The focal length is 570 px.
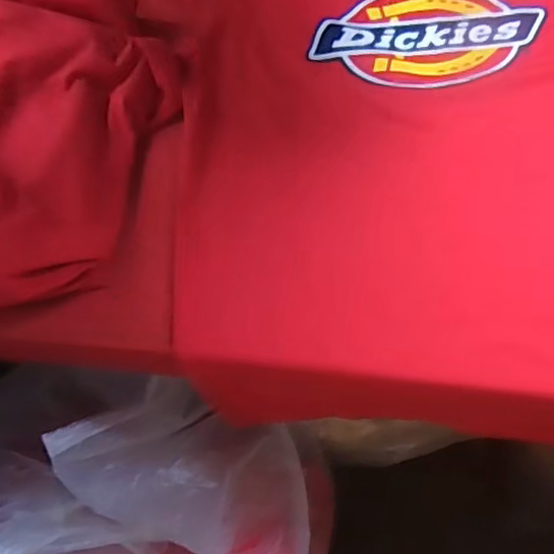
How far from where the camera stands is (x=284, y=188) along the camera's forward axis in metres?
0.54

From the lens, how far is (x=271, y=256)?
0.52m

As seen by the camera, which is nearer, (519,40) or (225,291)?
(225,291)

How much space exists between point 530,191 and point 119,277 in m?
0.39

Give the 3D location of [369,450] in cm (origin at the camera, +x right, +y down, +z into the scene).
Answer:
(13.2, 24.4, 75.7)

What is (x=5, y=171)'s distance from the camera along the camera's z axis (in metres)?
0.55

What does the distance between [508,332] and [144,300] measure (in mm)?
337

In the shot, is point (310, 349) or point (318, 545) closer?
point (310, 349)

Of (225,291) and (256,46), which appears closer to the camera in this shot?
(225,291)

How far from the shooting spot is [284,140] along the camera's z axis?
0.56 metres

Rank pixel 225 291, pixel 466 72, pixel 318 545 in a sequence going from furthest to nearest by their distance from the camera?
pixel 318 545 > pixel 466 72 > pixel 225 291

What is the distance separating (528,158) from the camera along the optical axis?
536 millimetres

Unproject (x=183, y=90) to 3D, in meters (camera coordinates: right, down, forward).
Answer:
(-0.084, -0.174, 0.591)

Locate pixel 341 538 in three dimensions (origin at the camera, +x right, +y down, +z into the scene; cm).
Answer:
(14.0, 55.6, 114.0)

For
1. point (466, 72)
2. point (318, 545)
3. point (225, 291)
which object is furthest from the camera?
point (318, 545)

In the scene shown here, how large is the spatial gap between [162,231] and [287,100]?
0.18m

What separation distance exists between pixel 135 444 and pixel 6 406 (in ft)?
0.63

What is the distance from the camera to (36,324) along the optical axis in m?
0.52

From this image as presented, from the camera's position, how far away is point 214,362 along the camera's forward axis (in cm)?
50.0

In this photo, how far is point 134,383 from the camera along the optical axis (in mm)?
712

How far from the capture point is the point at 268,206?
52.9 centimetres

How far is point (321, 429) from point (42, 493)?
13.69 inches

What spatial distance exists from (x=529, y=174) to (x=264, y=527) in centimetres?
50.7
